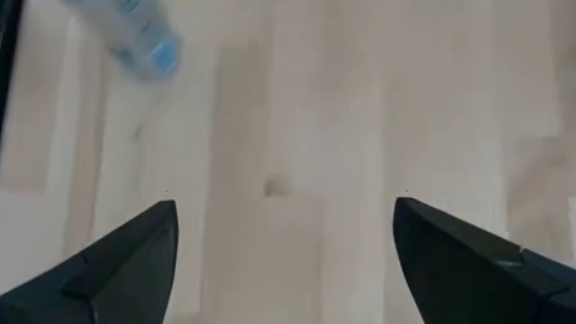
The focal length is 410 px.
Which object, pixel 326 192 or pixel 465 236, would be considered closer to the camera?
pixel 465 236

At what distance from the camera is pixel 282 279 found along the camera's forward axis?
31.8 centimetres

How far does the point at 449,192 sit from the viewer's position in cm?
33.4

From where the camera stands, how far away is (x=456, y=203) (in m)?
0.33

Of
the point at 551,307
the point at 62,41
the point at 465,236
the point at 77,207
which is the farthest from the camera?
the point at 62,41

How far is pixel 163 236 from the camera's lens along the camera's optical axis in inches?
3.41

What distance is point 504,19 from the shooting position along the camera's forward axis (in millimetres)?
360

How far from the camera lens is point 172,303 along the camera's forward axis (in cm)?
31.3

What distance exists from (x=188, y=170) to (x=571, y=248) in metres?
0.30

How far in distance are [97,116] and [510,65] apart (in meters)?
0.35

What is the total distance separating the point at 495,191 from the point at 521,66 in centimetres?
10.8

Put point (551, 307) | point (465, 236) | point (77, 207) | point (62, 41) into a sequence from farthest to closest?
point (62, 41), point (77, 207), point (465, 236), point (551, 307)

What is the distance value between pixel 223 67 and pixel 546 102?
26.6 centimetres

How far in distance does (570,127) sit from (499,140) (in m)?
0.06

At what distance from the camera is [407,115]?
0.34 metres

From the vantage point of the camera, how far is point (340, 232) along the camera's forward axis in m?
0.33

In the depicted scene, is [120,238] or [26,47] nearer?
[120,238]

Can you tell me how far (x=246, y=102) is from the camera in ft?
1.12

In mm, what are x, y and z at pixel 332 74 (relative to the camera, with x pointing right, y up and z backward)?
(36, 74, -348)

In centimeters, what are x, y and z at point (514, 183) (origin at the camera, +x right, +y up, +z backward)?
(17.6, -1.7, -33.6)

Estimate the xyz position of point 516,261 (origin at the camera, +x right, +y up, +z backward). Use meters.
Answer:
(0.039, -0.017, -0.074)

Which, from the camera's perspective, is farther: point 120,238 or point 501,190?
point 501,190

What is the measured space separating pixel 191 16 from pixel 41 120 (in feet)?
0.53
